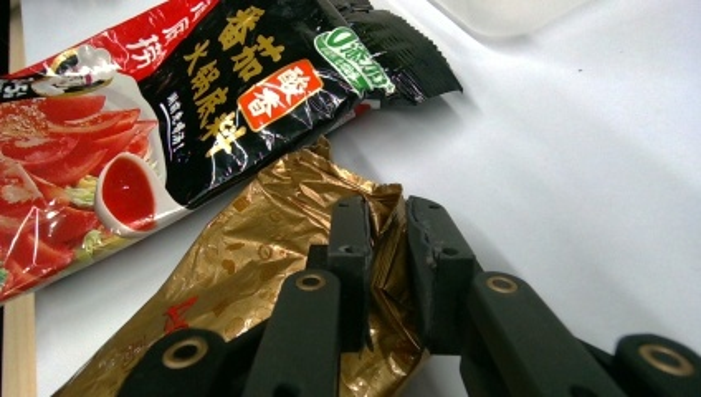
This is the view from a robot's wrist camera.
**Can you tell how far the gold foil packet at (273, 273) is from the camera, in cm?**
9.5

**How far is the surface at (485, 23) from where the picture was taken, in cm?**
17.1

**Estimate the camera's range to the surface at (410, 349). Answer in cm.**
8.2

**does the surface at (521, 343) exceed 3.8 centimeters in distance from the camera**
yep

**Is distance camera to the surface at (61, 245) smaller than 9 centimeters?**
nope

